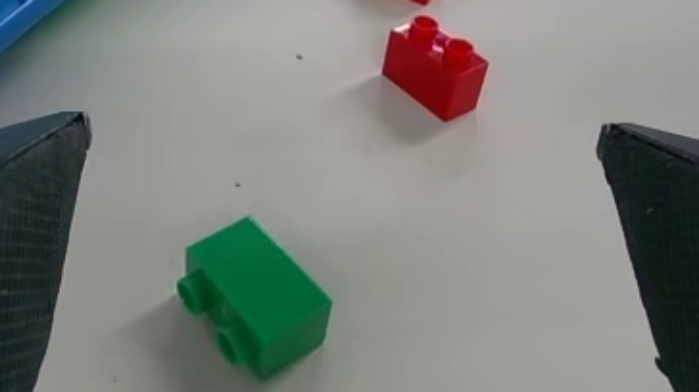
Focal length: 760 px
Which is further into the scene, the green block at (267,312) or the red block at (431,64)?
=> The red block, I'd say.
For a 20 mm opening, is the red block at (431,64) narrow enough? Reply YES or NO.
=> NO
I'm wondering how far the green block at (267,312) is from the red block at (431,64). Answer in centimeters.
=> It's about 10.7 cm.
